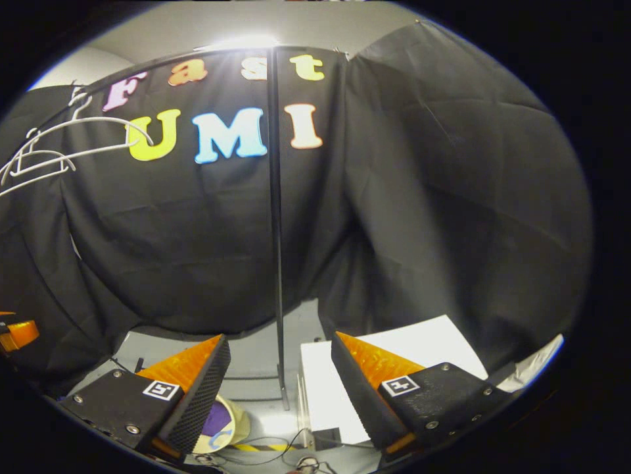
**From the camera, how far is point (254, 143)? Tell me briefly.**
Roughly 92 cm.

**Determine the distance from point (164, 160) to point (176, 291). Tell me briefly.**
About 80 cm apart.

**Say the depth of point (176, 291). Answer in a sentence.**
It's about 93 cm away.

